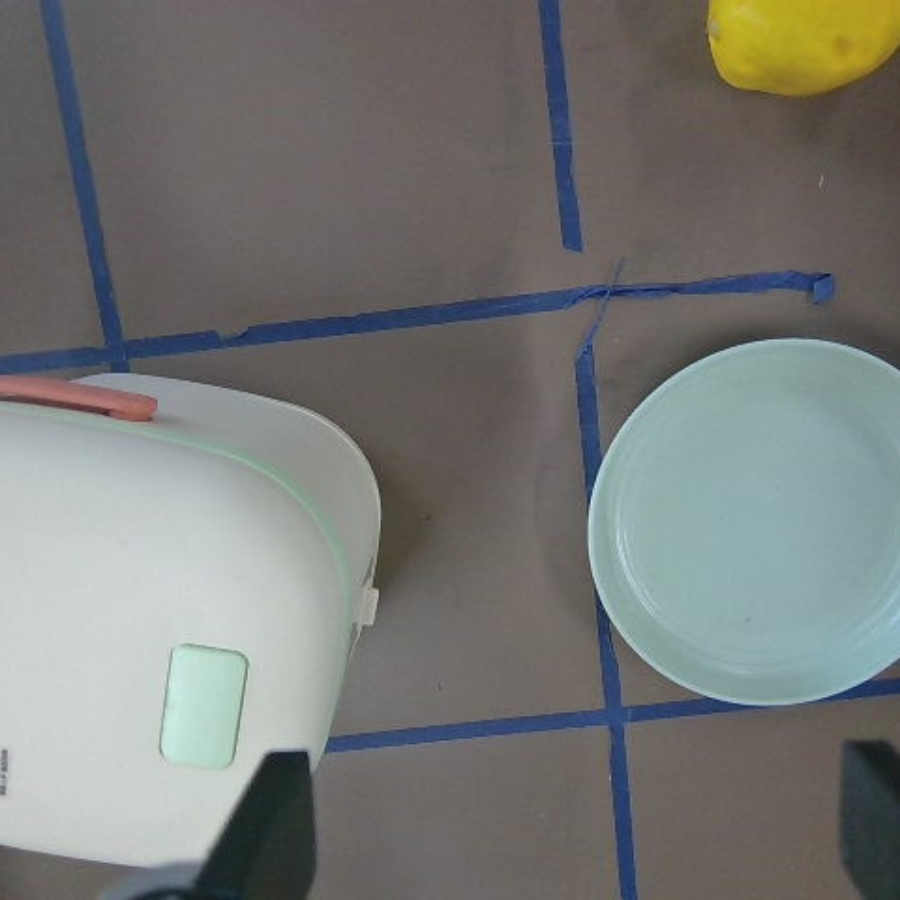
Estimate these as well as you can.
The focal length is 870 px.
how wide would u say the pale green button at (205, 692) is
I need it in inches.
~1.0 inches
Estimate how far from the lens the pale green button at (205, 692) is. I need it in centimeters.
~29.6 centimeters
